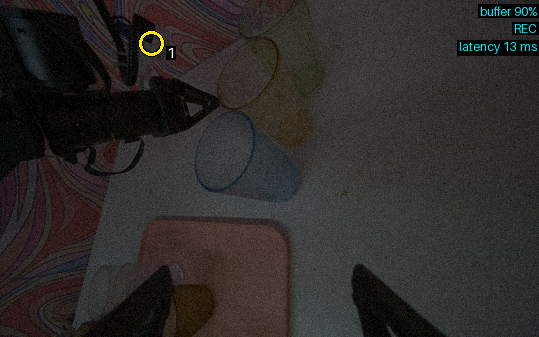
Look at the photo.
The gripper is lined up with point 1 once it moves 14 cm to the left and 11 cm up.
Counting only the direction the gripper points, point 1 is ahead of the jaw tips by 23 cm.
